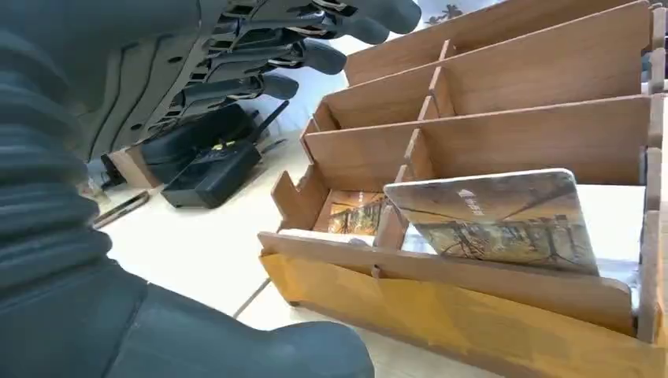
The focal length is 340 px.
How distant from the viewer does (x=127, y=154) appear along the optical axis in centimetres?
84.8

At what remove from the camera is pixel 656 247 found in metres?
0.101

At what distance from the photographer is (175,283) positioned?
0.363m

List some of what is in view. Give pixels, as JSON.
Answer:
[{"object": "box", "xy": [504, 117]}, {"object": "picture card", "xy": [496, 221]}]
